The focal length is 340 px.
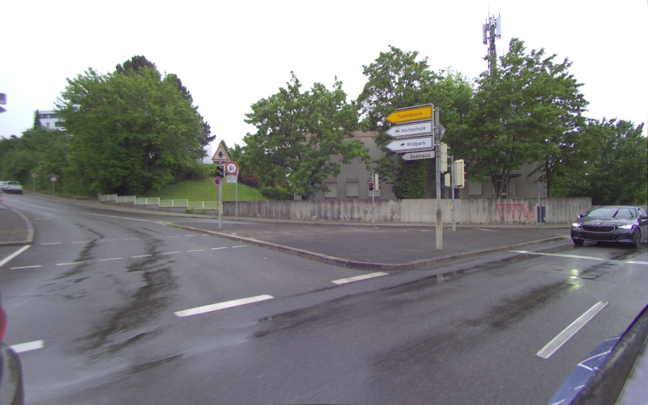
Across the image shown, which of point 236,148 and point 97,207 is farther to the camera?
point 97,207

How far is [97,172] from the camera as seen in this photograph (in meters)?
36.9

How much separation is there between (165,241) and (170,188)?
36160 millimetres

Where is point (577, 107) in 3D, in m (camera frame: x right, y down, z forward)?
(20.42, -6.93, 26.57)

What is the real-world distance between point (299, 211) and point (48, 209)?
21465 mm

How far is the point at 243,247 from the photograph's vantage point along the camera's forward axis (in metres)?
10.4

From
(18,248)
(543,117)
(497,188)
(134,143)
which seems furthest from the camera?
(134,143)

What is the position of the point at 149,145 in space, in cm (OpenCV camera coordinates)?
(-1955, -591, 3857)

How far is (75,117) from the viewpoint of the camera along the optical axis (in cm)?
3725

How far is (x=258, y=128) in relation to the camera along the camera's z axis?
1071 inches

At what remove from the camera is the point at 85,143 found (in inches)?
1392

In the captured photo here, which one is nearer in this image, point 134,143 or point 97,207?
point 97,207

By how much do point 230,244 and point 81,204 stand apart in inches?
1320

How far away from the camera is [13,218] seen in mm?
18424

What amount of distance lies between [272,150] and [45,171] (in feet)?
141

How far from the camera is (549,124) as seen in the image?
2422 cm

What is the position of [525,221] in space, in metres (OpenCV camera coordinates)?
(15.93, 1.70, 25.85)

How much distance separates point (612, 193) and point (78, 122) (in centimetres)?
6980

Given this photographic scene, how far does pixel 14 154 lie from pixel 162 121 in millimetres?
46107

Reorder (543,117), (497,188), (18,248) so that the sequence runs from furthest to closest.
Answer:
(497,188) → (543,117) → (18,248)

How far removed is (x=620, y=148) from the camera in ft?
135

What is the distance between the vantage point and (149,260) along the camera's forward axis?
26.8 feet

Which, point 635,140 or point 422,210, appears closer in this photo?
point 422,210
